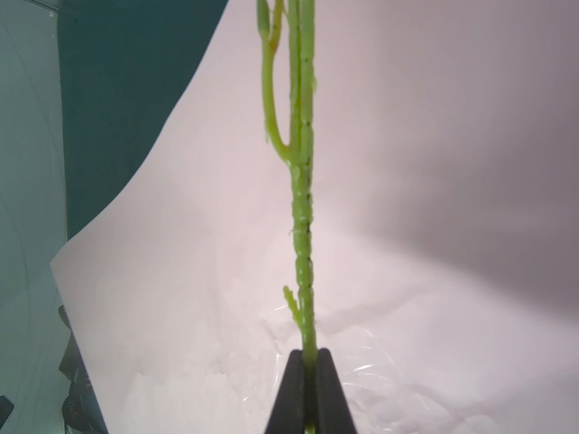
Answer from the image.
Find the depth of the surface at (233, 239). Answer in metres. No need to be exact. The camera is 0.19 metres from the surface at (233, 239).
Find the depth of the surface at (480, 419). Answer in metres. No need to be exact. The camera is 0.11 metres from the surface at (480, 419).
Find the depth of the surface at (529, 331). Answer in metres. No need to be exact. The camera is 0.10 metres from the surface at (529, 331).
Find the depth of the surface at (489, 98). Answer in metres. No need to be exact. The camera is 0.10 metres from the surface at (489, 98).
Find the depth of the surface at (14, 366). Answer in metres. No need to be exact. The camera is 0.48 metres from the surface at (14, 366).
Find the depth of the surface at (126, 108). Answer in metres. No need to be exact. The camera is 0.32 metres from the surface at (126, 108).
